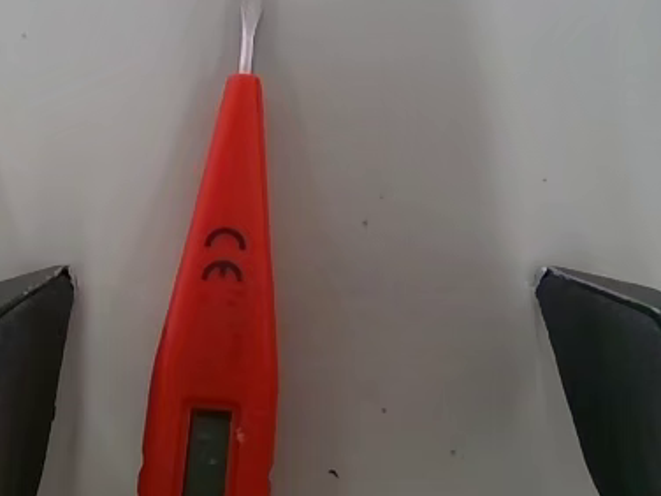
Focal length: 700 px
Between the surface at <538, 372> and the surface at <653, 435>, the one lying at greater depth is the surface at <538, 372>.
The camera sees the slim orange screwdriver @ <208, 414> at a depth of 8.5 centimetres.
The surface at <92, 222> has a depth from the camera of 10.0 centimetres.
The straight-line distance between the surface at <199, 95> and the slim orange screwdriver @ <208, 414> is 4.9 centimetres.
The distance of the surface at <480, 243> from the surface at <92, 222> is about 5.8 centimetres.
The image puts the surface at <480, 243> at a depth of 10.7 centimetres.
The surface at <262, 39> appears at a camera distance of 10.8 centimetres.
The camera is separated from the surface at <514, 185> by 10.9 centimetres.
